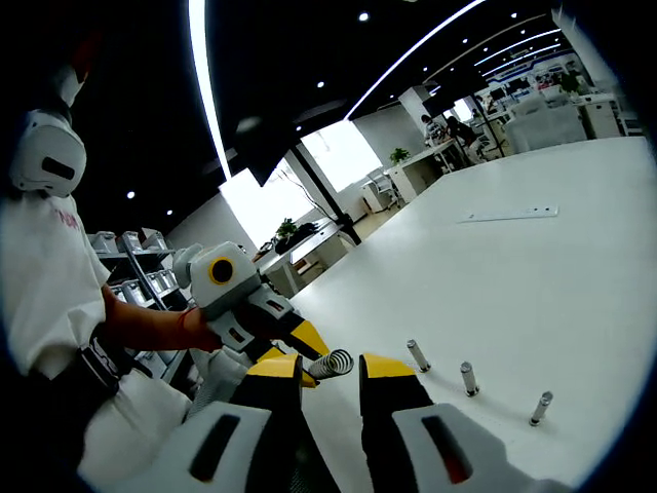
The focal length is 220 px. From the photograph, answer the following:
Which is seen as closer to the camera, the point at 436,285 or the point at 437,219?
the point at 436,285

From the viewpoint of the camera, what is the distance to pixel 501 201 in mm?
449

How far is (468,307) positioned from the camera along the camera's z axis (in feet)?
0.911

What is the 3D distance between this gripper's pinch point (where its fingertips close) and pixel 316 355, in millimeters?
44

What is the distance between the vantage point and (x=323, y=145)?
16.129ft

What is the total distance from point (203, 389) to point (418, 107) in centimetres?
612.5

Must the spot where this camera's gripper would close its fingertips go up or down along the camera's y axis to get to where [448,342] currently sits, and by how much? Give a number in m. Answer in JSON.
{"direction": "down", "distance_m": 0.059}

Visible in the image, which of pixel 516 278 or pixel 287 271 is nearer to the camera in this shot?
pixel 516 278

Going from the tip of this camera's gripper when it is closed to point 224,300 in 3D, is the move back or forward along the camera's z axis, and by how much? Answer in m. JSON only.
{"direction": "forward", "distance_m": 0.075}

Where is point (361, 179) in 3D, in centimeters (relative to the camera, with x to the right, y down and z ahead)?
(74.7, -191.8, 522.5)

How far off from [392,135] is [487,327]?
6.387m

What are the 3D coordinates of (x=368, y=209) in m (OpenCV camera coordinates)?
(0.898, -1.158, 5.328)

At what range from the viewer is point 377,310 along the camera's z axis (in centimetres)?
43.0

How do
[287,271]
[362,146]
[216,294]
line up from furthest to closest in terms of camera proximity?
1. [362,146]
2. [287,271]
3. [216,294]

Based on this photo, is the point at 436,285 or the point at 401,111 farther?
the point at 401,111

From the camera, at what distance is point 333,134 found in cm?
495.0

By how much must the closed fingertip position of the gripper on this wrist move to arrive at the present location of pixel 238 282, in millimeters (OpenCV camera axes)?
(-102, -33, 85)

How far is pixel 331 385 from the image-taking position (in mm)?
310

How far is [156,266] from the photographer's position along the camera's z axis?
2607mm

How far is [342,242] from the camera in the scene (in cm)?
318.6

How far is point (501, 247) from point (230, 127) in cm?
397.3

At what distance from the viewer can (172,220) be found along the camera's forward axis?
398.7 cm

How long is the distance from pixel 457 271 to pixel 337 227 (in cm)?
72.6

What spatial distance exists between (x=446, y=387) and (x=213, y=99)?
258.7 centimetres

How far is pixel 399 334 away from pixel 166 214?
205.53 inches

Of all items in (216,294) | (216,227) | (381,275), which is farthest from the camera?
(216,227)

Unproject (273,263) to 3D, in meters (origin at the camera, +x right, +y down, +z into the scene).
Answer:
(-0.611, 0.088, 2.203)
